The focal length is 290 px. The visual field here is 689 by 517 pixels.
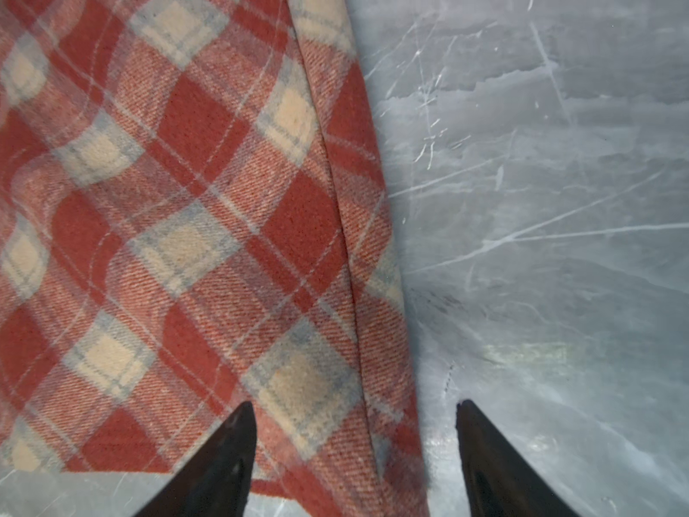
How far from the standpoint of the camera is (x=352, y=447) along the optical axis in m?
0.13

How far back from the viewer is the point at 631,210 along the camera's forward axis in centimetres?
12.2

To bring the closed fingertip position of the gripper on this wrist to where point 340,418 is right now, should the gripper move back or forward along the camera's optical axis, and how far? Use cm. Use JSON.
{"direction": "forward", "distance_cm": 3.3}

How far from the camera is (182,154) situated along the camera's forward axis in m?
0.17

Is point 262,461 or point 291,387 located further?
point 262,461

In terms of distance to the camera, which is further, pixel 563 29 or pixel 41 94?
pixel 41 94

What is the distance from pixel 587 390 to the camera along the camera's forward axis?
12.7 cm

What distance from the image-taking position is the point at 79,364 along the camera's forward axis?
18.6 cm

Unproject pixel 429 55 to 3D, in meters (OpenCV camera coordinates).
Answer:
(0.044, -0.098, 0.146)

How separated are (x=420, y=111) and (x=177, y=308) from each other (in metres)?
0.16

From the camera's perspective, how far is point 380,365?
0.13 m

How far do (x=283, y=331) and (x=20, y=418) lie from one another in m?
0.20

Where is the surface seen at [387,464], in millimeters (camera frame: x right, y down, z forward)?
(19, 83, 126)

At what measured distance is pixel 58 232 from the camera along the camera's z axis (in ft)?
0.57

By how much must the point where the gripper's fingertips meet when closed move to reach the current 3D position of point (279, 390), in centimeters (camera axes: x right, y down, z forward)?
(-3.3, 0.8, 4.0)

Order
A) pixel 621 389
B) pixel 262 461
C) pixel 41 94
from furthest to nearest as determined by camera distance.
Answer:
pixel 41 94, pixel 262 461, pixel 621 389

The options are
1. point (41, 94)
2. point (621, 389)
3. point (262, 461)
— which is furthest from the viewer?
point (41, 94)

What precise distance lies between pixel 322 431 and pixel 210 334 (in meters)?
0.07

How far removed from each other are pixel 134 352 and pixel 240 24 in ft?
0.62

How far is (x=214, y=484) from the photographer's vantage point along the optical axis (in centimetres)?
7.1

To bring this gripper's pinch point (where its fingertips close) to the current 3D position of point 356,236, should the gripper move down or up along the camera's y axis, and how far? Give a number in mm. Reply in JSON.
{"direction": "up", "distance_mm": 58}

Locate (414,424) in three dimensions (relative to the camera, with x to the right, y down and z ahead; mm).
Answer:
(33, 71, 134)

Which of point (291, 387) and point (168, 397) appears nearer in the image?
point (291, 387)

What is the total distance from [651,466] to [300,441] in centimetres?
15.1

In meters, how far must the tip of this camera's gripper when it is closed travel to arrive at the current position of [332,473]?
0.05

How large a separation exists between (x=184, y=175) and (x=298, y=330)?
10.5 cm

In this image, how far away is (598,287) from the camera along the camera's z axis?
0.13 metres
